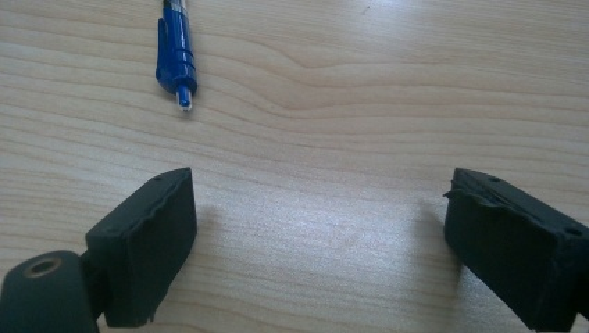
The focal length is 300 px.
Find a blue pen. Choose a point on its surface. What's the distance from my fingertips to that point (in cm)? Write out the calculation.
Where the fingertips would meet: at (317, 183), depth ≈ 11.2 cm
Blue pen: at (177, 70), depth ≈ 12.3 cm
Forward = object depth − fingertip depth = 12.3 − 11.2 = 1.1 cm
Right of the fingertips ≈ -5.7 cm
Down from the fingertips ≈ -4.6 cm
Straight-line distance = √(forward² + right² + down²) = √(1.1² + (-5.7)² + (-4.6)²) = 7.4 cm
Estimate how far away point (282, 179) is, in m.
0.111
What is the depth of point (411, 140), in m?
0.119
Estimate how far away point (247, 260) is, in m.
0.098
